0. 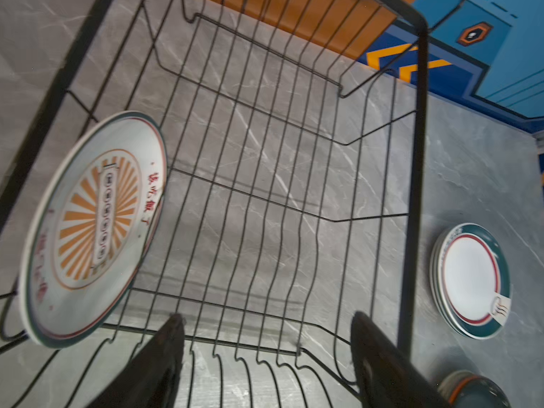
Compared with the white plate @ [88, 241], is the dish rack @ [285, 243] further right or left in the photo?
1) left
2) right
2
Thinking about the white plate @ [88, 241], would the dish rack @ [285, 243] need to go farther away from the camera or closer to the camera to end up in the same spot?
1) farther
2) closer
2
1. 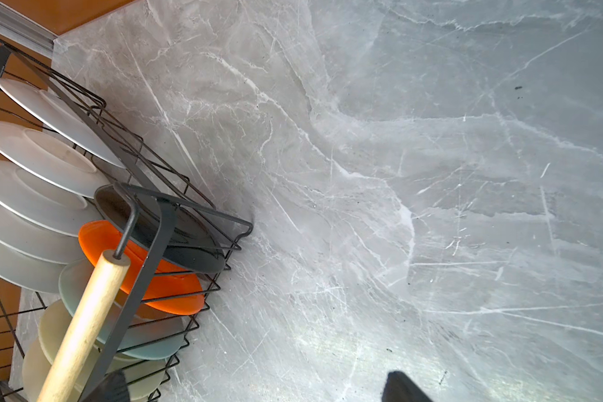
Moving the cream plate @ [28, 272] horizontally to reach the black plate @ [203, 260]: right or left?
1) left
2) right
2
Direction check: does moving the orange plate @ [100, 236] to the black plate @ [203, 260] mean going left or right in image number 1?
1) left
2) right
2
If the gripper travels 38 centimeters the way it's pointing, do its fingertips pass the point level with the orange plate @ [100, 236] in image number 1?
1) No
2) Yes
2
